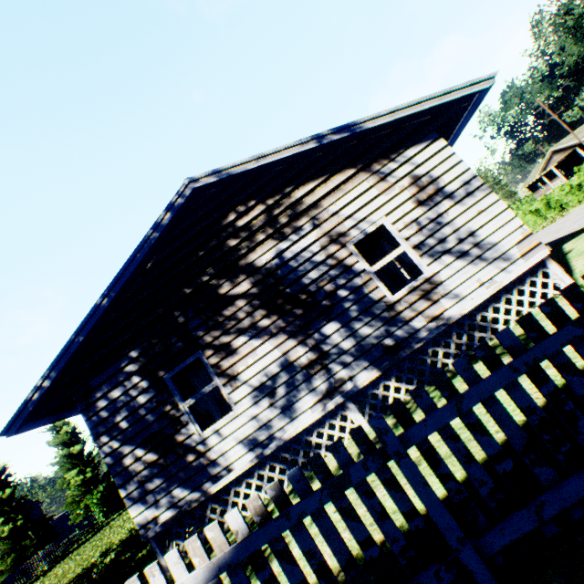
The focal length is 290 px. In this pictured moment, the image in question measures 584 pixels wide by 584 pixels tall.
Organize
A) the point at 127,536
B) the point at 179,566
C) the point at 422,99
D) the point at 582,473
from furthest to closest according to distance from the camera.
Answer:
1. the point at 127,536
2. the point at 422,99
3. the point at 179,566
4. the point at 582,473

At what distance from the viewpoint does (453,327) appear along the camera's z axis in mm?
5977

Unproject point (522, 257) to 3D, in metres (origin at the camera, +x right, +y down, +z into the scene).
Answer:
(4.67, -0.69, 5.92)

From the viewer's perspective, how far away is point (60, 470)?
29.9 m

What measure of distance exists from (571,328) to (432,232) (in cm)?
454

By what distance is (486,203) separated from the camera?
20.2 ft

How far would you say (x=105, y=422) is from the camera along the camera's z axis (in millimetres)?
6543

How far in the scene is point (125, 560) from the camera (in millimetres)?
9211

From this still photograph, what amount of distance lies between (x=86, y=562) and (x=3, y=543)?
18.2 metres

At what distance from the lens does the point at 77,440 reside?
31.5 metres

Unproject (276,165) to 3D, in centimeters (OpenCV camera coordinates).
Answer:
(-35, -294, 678)

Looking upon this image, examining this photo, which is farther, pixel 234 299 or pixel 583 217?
pixel 583 217

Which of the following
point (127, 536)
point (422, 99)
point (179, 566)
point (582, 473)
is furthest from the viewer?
point (127, 536)

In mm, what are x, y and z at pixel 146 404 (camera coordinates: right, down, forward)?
(-3232, 2503, 6484)

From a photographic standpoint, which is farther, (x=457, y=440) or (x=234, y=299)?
(x=234, y=299)

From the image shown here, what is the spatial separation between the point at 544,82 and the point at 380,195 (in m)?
110

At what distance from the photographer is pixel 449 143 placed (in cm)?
784

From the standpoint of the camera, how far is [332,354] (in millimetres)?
6125

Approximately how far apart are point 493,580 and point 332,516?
8.15 feet

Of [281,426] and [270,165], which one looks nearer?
[281,426]

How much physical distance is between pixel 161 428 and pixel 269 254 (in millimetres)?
4502

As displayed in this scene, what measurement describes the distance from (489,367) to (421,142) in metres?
6.04

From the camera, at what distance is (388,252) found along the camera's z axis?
1337 centimetres
